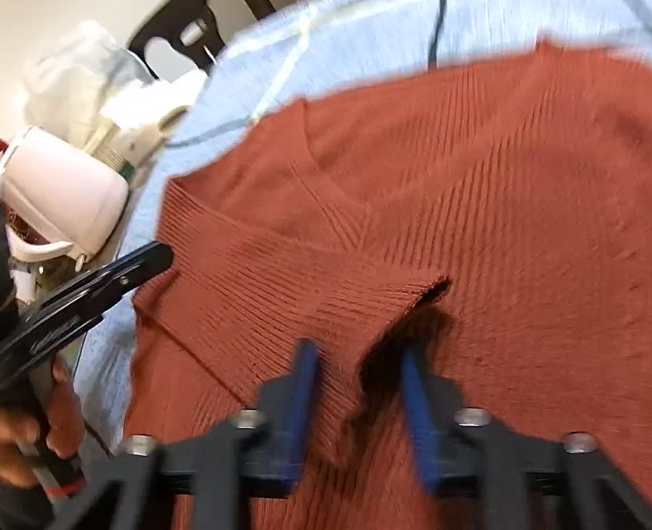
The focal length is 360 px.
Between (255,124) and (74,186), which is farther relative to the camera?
(74,186)

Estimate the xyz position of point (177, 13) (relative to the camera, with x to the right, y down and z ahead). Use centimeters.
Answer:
(-35.1, -56.5, 62.0)

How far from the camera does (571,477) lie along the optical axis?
54 millimetres

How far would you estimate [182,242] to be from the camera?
0.248 metres

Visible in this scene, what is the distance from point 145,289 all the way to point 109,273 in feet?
0.147

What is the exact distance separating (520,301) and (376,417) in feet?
0.220

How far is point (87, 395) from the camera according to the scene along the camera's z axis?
0.276m

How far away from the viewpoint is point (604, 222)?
104 mm

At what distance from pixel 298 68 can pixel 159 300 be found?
0.815 feet

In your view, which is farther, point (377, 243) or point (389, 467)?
point (377, 243)

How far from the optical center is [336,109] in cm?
23.7

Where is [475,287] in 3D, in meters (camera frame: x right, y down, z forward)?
(0.056, 0.009, 0.128)

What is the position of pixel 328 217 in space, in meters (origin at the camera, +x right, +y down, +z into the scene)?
(0.001, -0.025, 0.190)

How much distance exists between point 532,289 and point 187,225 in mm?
228

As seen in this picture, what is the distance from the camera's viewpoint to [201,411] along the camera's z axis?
0.170 meters

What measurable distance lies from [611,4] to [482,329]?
0.849ft

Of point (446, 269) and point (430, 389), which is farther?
point (446, 269)

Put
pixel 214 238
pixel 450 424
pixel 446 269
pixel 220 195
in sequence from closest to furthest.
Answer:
1. pixel 450 424
2. pixel 446 269
3. pixel 214 238
4. pixel 220 195

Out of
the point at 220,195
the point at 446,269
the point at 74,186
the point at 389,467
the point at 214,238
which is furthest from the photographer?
the point at 74,186

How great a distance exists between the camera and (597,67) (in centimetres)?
12.9

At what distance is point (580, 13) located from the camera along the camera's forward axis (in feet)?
0.512

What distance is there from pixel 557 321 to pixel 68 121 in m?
0.908

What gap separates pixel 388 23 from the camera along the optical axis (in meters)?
0.272
